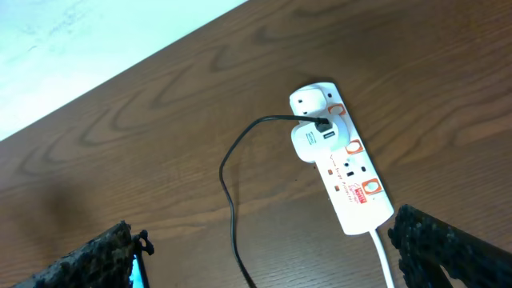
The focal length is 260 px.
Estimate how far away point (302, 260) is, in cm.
35.9
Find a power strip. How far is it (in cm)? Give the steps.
Position in the image: (330, 146)
Endpoints: (328, 195), (376, 173)
Apparent size = √((376 − 328)² + (195 − 173)²) = 53 px
True size ≈ 6.7 cm
Distance from the camera = focal length × true size ÷ apparent size = 260 × 6.7 ÷ 53 = 32.9 cm
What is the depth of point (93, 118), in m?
0.548
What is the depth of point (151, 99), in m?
0.504
